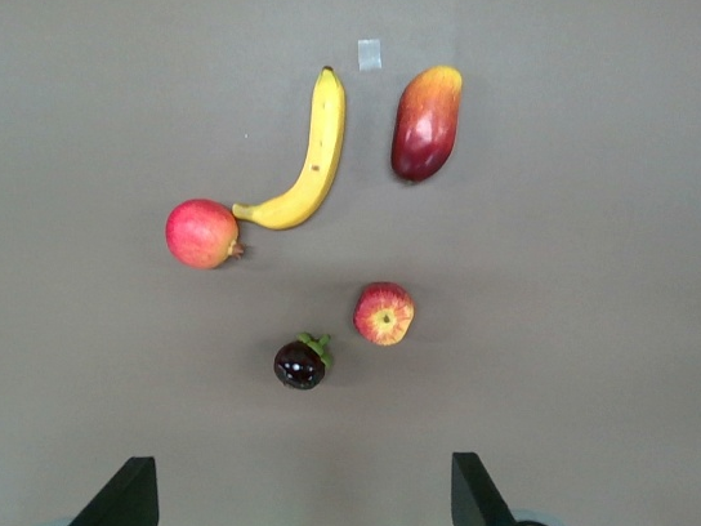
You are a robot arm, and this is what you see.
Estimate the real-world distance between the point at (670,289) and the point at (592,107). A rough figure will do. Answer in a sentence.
Measured point to point, the point at (670,289) and the point at (592,107) are 23 centimetres apart.
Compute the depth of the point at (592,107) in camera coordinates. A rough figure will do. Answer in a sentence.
The z-distance from the camera to the point at (592,107) is 55 centimetres.
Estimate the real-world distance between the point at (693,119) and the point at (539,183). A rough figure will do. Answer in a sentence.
Measured point to point, the point at (693,119) and the point at (539,183) are 17 centimetres apart.
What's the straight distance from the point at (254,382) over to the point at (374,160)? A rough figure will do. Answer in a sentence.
The direct distance between the point at (254,382) and the point at (374,160) works out to 31 centimetres.
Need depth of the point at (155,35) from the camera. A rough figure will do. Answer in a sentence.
The distance between the camera and the point at (155,35) comes out to 55 centimetres.
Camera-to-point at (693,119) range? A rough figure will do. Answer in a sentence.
The distance between the lens and the point at (693,119) is 55 centimetres.
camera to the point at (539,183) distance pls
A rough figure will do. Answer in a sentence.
From the lens, the point at (539,183) is about 57 centimetres away.
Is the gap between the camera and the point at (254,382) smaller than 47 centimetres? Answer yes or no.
no
